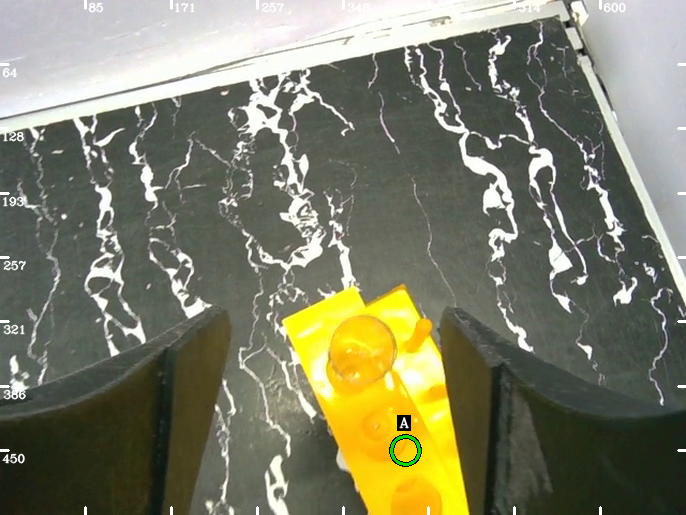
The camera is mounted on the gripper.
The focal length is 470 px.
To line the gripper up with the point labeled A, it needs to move 2.9 centimetres to the right.
